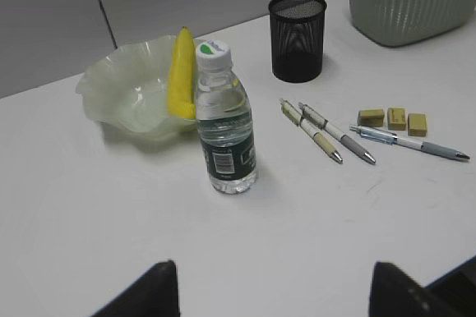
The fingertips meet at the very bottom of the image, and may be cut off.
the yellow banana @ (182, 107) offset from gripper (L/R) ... 110 millimeters to the left
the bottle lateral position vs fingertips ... 43 millimeters to the left
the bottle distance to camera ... 392 millimeters
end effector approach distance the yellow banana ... 421 millimeters
